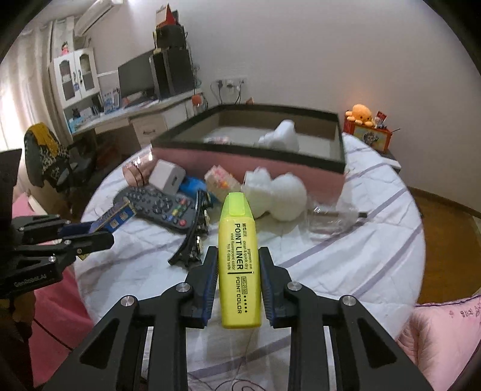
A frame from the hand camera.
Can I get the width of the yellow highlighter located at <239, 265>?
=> Approx. 23 millimeters.
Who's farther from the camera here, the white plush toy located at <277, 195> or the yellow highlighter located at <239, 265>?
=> The white plush toy.
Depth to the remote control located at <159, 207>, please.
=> Approx. 208 millimeters.
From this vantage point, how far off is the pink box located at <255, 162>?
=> Approx. 207 millimeters.
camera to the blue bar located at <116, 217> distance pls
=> Approx. 152 millimeters.
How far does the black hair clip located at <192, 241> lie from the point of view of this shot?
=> Approx. 167 millimeters.
